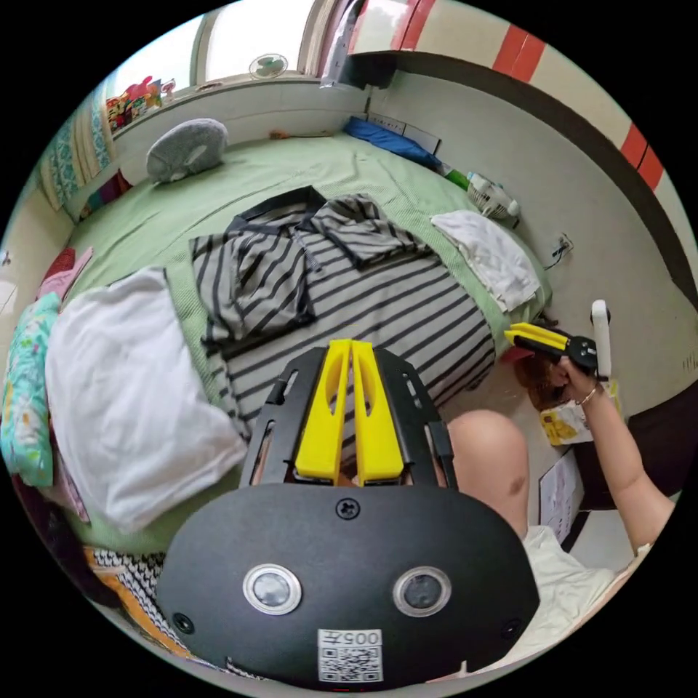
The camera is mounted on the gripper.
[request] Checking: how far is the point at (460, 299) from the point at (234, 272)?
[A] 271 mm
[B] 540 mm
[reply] B
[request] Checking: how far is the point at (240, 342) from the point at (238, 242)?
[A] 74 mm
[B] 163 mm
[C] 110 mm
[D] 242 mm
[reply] D
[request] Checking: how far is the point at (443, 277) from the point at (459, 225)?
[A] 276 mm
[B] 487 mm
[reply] A
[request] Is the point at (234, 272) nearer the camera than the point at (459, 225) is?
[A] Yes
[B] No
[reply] A
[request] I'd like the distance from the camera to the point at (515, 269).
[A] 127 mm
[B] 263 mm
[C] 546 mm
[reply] C
